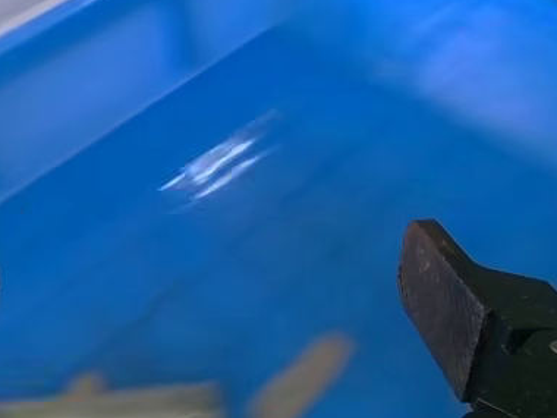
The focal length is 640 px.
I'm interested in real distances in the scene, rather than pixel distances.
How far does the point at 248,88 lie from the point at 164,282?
12.4 cm

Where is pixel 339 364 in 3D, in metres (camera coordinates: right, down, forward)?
(0.021, 0.057, 0.244)

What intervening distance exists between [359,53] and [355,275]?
13.1cm

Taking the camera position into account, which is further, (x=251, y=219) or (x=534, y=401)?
(x=251, y=219)

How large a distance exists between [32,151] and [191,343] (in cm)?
12.4

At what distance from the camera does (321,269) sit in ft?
0.888

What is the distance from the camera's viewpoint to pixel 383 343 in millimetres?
249

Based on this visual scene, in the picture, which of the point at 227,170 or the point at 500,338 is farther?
the point at 227,170

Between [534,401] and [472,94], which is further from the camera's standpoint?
[472,94]

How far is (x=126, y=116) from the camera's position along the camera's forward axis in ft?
1.072

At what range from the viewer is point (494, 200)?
290 millimetres

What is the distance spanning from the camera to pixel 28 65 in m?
0.268

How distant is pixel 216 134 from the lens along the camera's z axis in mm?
320

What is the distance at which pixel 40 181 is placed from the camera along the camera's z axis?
0.303 meters

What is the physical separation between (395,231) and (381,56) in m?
0.101

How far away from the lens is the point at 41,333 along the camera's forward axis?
0.824 feet

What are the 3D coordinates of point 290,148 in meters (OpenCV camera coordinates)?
(0.005, -0.029, 0.313)

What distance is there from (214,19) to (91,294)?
0.163 meters

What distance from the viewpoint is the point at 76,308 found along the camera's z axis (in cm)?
25.9

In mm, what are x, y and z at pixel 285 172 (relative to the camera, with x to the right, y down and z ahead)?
(2, -17, 304)

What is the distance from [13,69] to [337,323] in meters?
0.173
